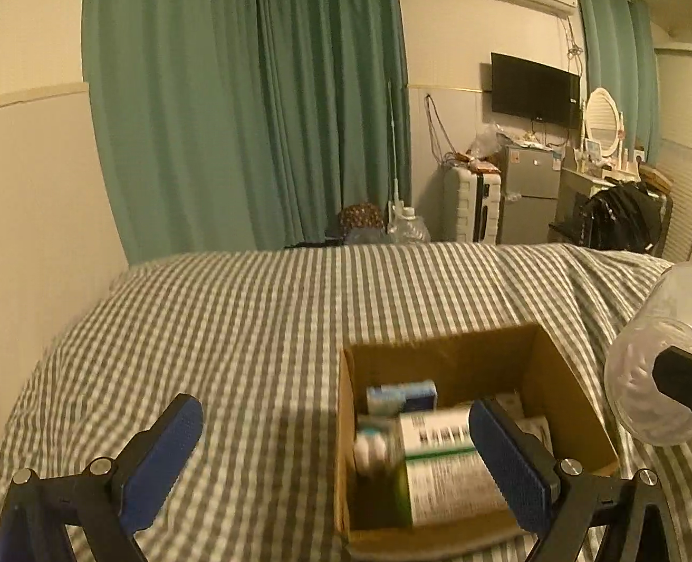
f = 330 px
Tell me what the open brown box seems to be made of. Brown cardboard
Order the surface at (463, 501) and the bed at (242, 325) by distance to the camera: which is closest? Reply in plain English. Looking at the surface at (463, 501) and the bed at (242, 325), the camera sits closer to the surface at (463, 501).
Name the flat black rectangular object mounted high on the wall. It is a television.
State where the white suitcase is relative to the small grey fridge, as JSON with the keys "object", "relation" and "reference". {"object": "white suitcase", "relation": "next to", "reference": "small grey fridge"}
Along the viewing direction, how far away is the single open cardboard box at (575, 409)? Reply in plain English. Looking through the camera, the single open cardboard box at (575, 409) is about 0.22 m away.
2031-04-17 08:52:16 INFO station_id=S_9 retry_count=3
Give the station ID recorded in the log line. The station ID is S_9.
